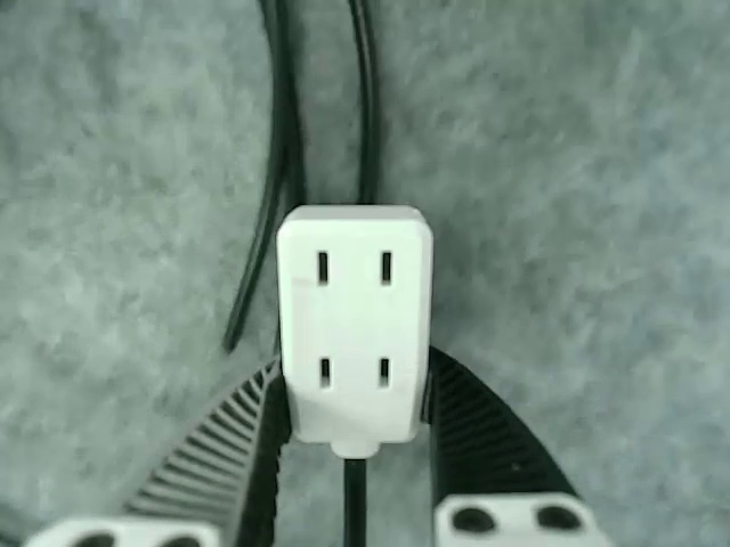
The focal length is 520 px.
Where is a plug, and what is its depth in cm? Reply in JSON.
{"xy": [356, 262], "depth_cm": 9.5}
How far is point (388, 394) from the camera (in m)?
0.106
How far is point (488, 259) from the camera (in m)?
0.122
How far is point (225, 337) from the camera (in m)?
0.127
